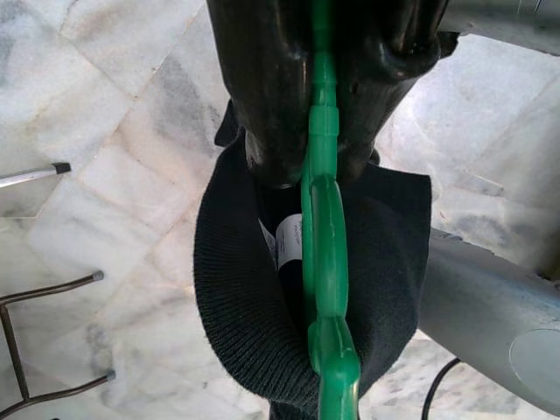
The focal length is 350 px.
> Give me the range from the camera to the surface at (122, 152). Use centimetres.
84.1 cm
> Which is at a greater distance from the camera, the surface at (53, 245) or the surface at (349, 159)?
The surface at (53, 245)
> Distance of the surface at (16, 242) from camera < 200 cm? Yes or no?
Yes
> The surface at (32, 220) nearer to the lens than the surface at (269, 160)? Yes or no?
No
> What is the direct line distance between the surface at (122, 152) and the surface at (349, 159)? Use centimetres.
87.3 cm
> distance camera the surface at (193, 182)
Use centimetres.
86.8 cm
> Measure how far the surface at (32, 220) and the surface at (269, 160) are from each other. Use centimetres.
107.1 cm
